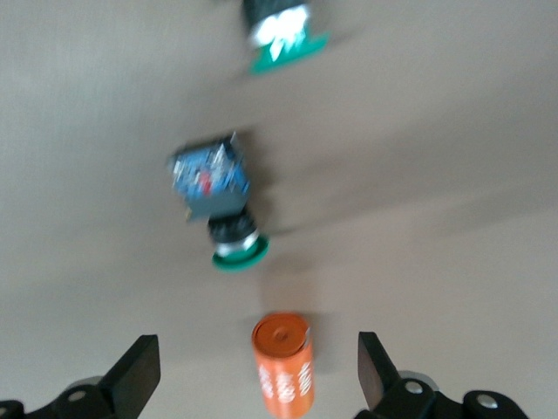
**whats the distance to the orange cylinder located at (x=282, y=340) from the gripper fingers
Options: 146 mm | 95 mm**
95 mm

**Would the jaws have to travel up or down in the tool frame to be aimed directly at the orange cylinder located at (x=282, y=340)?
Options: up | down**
down

